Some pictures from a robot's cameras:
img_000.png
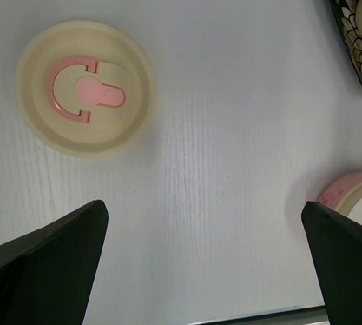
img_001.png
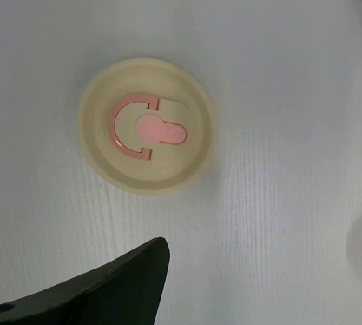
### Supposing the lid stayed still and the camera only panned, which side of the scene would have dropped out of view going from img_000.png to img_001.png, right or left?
right

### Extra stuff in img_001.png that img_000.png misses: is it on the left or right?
left

